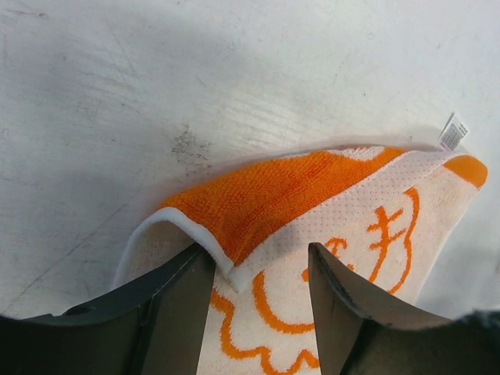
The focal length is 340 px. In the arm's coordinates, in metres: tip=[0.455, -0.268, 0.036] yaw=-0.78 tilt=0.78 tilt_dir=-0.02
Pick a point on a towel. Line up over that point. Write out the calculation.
Towel: at (383, 205)
Going straight down, the gripper lands at: (249, 240)
Offset right in the picture ≈ 0.095 m
Offset up in the picture ≈ -0.004 m
Picture right, in the arm's axes = (cos(yaw), sin(yaw)) = (cos(-0.78), sin(-0.78)) = (0.711, -0.703)
Picture up, in the arm's axes = (-sin(yaw), cos(yaw)) = (0.703, 0.711)
Move = offset right × picture right + offset up × picture up = 0.095 × (0.711, -0.703) + (-0.004) × (0.703, 0.711) = (0.065, -0.070) m
New position = tip + move = (0.455, -0.268) + (0.065, -0.070) = (0.520, -0.338) m
Length of the move = √(0.065² + (-0.070)²) = 0.096 m
Lined up already (within 0.02 m)? 0.096 ≥ 0.02, so no
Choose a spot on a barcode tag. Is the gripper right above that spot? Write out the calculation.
Barcode tag: at (456, 131)
Going straight down, the gripper lands at: (249, 240)
Offset right in the picture ≈ 0.171 m
Offset up in the picture ≈ 0.034 m
Picture right, in the arm's axes = (cos(yaw), sin(yaw)) = (cos(-0.78), sin(-0.78)) = (0.711, -0.703)
Picture up, in the arm's axes = (-sin(yaw), cos(yaw)) = (0.703, 0.711)
Move = offset right × picture right + offset up × picture up = 0.171 × (0.711, -0.703) + 0.034 × (0.703, 0.711) = (0.145, -0.096) m
New position = tip + move = (0.455, -0.268) + (0.145, -0.096) = (0.600, -0.364) m
Length of the move = √(0.145² + (-0.096)²) = 0.174 m
Lined up (within 0.02 m)? 0.174 ≥ 0.02, so no
